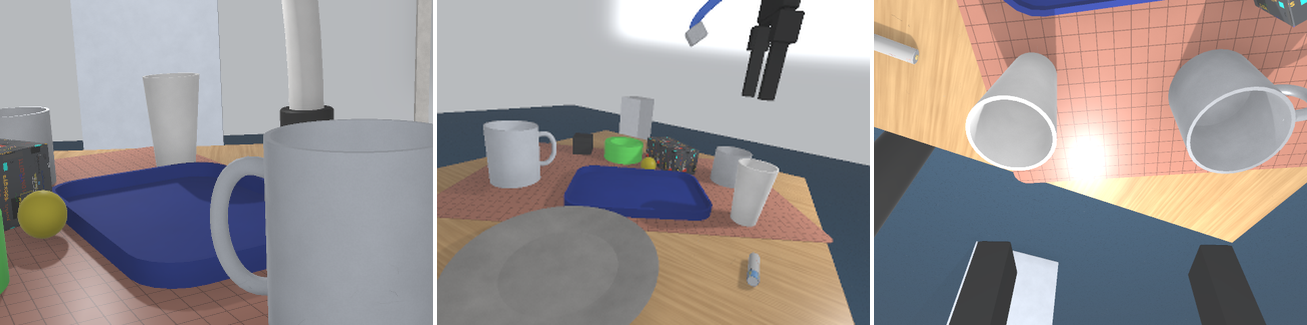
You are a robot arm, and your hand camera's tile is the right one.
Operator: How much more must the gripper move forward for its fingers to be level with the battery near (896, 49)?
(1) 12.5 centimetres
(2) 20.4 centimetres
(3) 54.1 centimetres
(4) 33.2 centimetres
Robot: (2)
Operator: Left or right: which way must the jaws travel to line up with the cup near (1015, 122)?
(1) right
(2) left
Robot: (2)
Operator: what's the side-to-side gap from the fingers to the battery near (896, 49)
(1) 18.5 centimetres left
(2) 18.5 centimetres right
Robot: (1)
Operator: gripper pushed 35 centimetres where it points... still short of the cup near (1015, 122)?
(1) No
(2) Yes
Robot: (1)
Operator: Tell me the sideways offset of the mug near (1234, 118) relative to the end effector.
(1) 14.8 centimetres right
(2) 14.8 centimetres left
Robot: (1)
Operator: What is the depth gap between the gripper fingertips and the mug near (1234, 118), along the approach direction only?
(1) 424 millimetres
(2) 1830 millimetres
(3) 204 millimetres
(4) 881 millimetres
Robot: (3)
